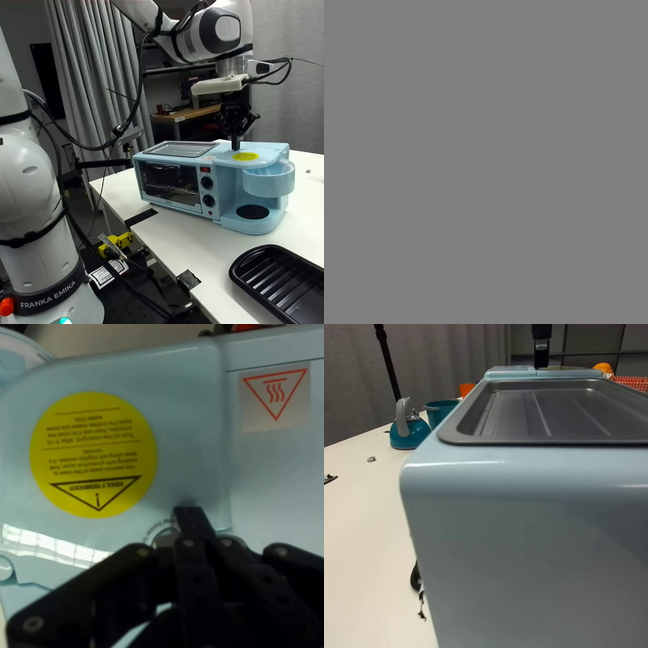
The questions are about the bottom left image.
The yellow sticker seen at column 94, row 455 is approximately 6.4 cm in width.
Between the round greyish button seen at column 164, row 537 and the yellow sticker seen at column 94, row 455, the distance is 5.6 cm.
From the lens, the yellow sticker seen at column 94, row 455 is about 16.4 cm away.
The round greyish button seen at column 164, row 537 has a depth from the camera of 17.4 cm.
